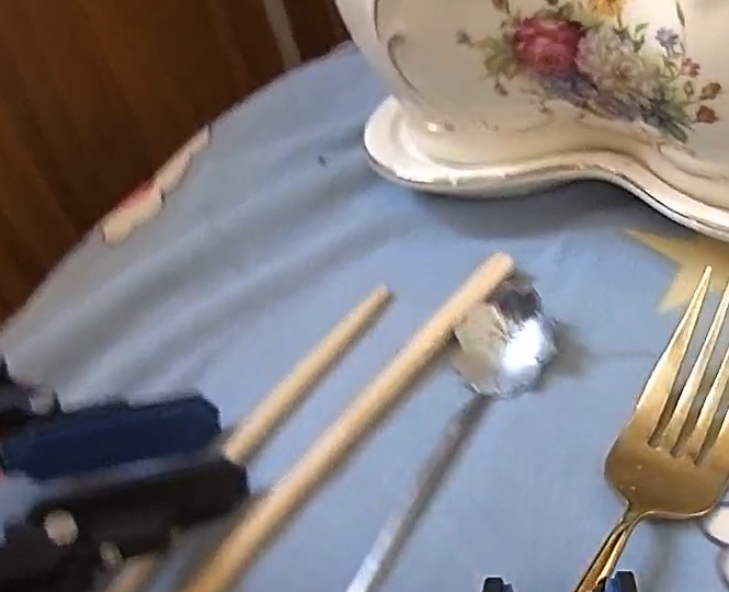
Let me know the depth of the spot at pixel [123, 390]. About 208 millimeters.
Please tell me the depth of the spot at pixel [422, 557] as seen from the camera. Roughly 133 millimeters.
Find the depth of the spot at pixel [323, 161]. Maybe 263 millimeters.
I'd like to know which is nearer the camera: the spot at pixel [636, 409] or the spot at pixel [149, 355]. The spot at pixel [636, 409] is nearer the lens.
